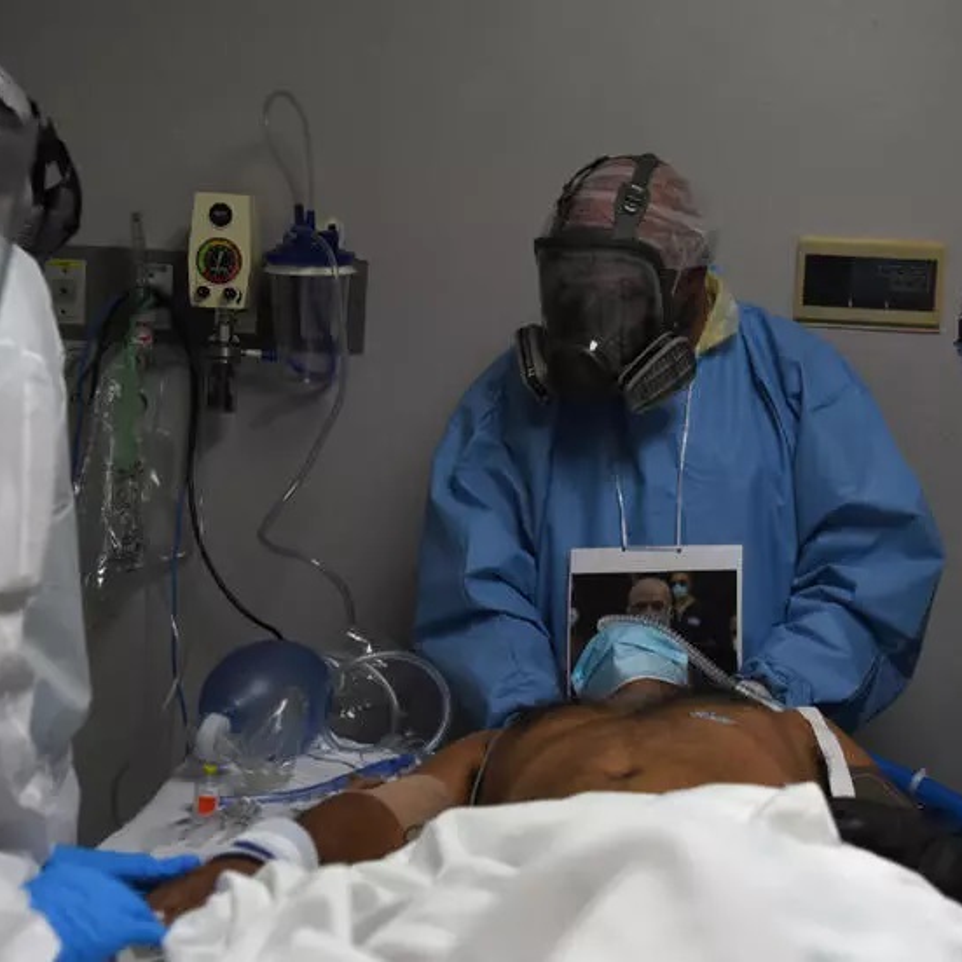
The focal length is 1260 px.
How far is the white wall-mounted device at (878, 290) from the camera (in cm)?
239.3
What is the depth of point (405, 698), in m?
2.246
